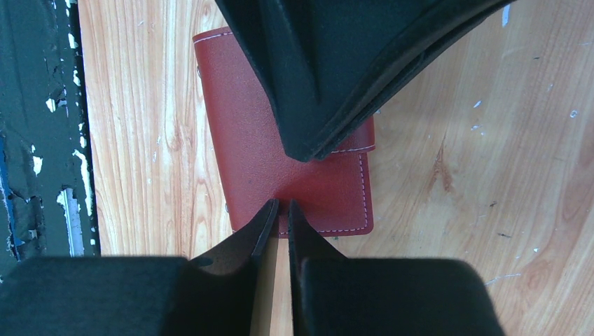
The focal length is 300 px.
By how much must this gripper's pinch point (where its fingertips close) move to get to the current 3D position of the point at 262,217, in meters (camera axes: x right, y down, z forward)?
(-0.006, 0.000, -0.033)

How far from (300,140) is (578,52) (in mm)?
126

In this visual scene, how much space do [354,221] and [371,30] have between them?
10.2 cm

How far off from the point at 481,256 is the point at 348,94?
13.4 cm

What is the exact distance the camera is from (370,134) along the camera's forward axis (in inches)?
5.35

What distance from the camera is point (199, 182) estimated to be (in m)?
0.178

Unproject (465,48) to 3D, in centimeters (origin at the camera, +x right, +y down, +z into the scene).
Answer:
(7.7, -5.3, 13.4)

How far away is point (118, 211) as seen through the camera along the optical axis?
0.636 ft

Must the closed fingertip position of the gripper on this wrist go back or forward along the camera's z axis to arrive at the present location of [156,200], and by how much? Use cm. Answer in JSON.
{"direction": "forward", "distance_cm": 3.7}

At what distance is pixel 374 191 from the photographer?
0.525 feet

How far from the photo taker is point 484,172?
0.484 feet

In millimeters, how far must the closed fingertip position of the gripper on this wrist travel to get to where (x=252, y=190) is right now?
17

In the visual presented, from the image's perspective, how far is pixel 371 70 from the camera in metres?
0.069

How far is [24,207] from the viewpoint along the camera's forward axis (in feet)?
0.677

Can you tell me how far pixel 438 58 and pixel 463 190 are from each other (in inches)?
2.60

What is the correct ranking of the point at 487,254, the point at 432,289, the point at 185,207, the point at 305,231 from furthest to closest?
the point at 185,207, the point at 487,254, the point at 305,231, the point at 432,289

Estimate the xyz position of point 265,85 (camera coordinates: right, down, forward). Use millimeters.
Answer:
(-10, -28, 106)

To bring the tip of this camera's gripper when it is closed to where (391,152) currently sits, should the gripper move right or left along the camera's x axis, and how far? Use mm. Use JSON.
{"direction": "right", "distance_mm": 55}

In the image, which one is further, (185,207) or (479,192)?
(185,207)

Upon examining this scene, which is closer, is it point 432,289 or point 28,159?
point 432,289

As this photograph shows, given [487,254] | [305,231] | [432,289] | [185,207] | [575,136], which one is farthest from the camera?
[185,207]

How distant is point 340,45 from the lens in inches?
2.93

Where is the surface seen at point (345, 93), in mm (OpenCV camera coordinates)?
(14, -20, 81)

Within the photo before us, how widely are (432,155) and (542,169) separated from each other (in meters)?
0.051

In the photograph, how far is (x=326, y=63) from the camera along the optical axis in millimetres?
82

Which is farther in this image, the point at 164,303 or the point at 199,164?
the point at 199,164

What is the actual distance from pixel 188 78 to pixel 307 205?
0.304ft
